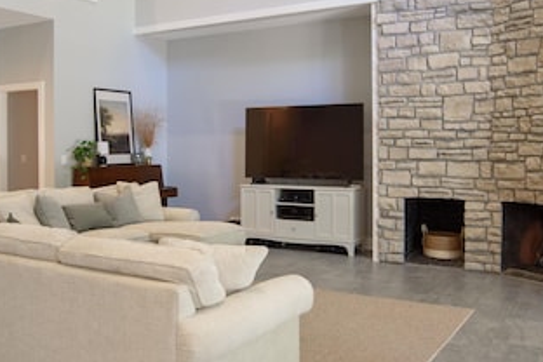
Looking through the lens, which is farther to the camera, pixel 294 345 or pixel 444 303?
pixel 444 303

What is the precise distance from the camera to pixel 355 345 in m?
4.05

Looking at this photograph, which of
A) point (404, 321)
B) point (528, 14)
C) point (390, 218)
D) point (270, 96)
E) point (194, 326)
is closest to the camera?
point (194, 326)

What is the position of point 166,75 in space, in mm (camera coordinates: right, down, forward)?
(-1607, -1604, 8928)

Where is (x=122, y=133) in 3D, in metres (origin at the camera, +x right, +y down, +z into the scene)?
(-2.06, -0.66, 8.09)

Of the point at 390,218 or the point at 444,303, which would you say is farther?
the point at 390,218

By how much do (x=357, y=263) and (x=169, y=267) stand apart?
4562 mm

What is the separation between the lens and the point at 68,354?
2.63 metres

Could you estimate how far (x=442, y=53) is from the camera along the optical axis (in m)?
6.37

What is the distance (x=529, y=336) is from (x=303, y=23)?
4.86m

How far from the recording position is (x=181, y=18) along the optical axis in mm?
7975

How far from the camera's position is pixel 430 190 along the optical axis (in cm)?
657

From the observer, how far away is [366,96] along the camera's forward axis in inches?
293

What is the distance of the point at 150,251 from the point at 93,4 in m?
6.03

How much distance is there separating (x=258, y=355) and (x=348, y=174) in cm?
464

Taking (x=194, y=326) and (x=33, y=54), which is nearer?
(x=194, y=326)

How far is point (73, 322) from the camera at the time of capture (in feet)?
8.54

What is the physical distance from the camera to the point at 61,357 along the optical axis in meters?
2.66

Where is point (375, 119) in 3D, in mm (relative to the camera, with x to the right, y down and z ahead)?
(1152, -705, 6819)

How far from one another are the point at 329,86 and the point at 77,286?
5591 millimetres

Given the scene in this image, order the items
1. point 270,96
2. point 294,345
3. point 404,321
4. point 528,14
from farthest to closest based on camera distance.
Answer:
point 270,96 > point 528,14 > point 404,321 > point 294,345

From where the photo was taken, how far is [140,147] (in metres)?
8.44

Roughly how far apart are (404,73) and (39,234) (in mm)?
4704
